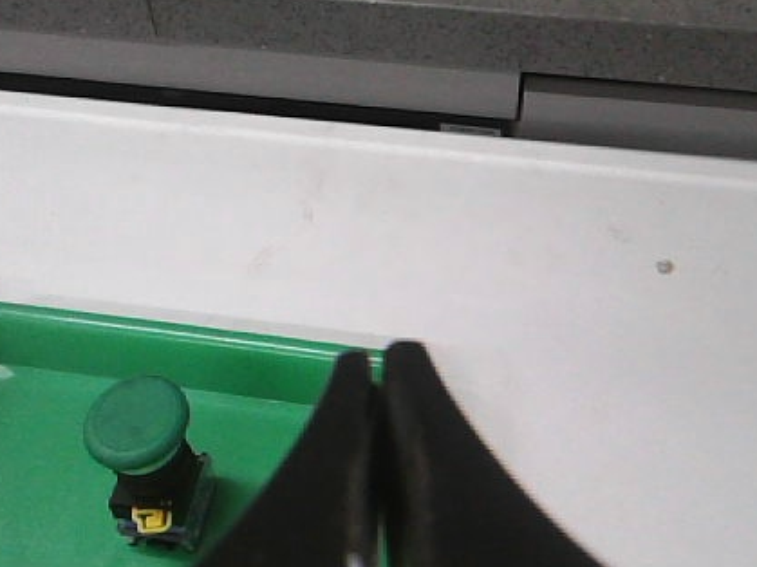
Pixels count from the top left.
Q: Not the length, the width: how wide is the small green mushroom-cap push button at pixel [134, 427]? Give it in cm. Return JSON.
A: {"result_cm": 3.7}
